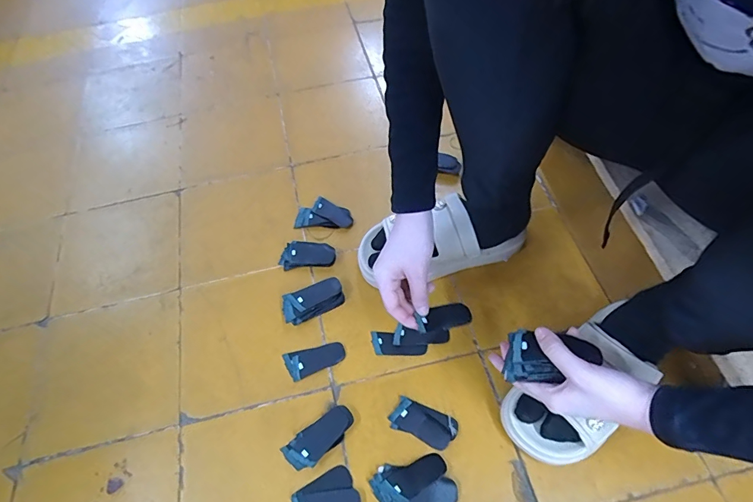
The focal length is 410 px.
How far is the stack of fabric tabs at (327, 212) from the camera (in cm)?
67.7
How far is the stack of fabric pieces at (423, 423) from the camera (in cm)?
50.9
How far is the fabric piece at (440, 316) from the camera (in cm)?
47.8
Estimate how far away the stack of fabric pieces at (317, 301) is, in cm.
59.4
